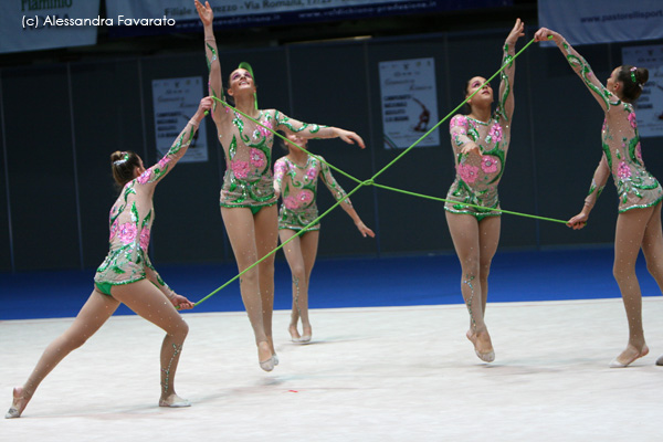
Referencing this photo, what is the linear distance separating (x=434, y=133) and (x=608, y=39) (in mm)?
2809

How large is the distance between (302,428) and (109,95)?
11.1m

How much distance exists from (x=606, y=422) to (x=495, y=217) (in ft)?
6.40

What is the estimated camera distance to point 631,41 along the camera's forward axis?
1206 centimetres

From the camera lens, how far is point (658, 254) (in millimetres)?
4855

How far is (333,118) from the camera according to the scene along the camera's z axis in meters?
13.3

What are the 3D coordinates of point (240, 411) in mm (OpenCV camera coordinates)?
(-452, 945, 4238)

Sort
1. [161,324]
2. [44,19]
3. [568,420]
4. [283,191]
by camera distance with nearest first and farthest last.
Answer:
1. [568,420]
2. [161,324]
3. [283,191]
4. [44,19]

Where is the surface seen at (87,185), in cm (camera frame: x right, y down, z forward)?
(-401, -59, 1406)

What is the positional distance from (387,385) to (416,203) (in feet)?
27.6

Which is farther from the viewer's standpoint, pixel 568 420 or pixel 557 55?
pixel 557 55

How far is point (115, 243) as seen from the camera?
434cm

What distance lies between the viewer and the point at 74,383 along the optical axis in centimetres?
514

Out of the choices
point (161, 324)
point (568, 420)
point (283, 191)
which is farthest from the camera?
point (283, 191)

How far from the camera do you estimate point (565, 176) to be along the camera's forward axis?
1252 centimetres

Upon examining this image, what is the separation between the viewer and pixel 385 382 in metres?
4.79

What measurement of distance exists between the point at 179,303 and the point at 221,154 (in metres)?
9.03

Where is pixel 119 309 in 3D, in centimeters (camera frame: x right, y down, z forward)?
(-223, 94, 902)

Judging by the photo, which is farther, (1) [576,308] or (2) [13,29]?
(2) [13,29]

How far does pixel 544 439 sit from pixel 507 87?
2.55 m

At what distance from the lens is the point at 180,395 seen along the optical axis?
4.72 metres

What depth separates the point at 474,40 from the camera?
1266 cm

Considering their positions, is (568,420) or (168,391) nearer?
(568,420)
